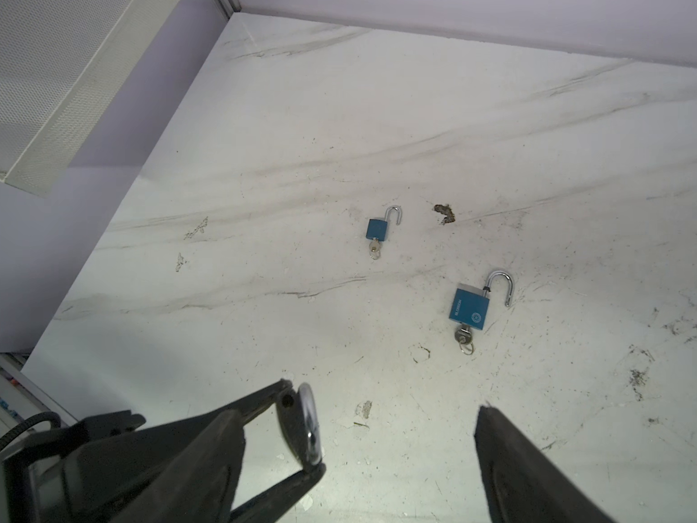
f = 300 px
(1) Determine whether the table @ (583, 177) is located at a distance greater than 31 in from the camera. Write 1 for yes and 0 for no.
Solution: 0
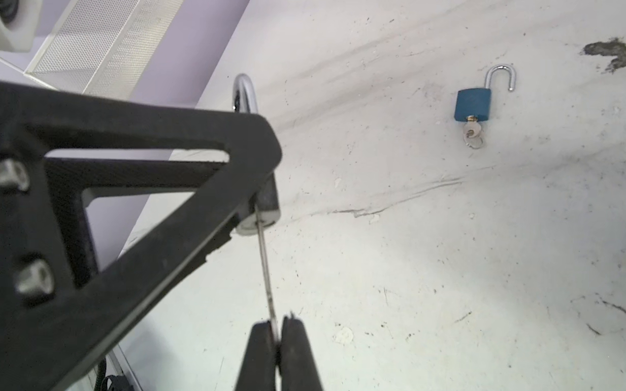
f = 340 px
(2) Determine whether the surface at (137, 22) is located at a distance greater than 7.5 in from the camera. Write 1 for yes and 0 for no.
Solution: 1
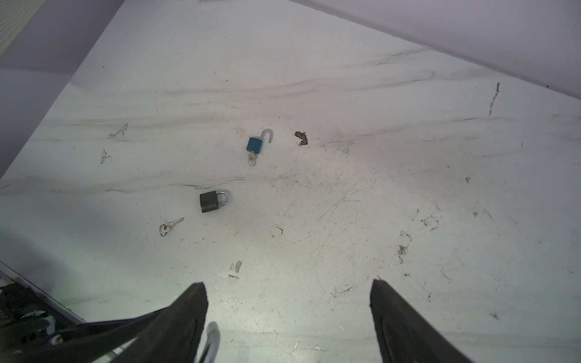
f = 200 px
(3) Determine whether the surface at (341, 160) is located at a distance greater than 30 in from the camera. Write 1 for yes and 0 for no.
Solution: 0
